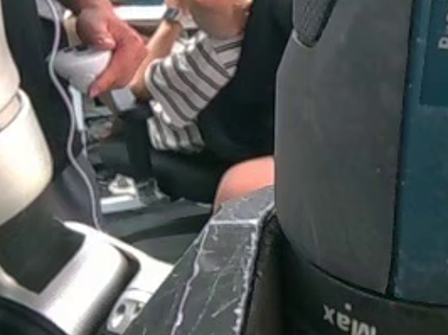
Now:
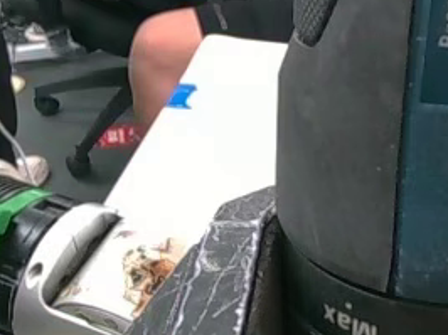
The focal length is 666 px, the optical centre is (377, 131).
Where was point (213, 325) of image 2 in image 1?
on the gripper
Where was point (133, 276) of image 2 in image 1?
out of view
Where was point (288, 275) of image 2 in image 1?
on the gripper
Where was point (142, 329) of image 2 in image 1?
on the gripper
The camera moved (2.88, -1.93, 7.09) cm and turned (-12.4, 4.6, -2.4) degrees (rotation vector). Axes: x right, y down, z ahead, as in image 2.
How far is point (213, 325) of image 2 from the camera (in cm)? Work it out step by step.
Match in image 1: it moves with the camera, so can't triangulate
Depth by eye: about 6.1 cm
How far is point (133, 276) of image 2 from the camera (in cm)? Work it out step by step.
Match in image 1: out of view, so can't triangulate
Depth by eye: about 23.0 cm
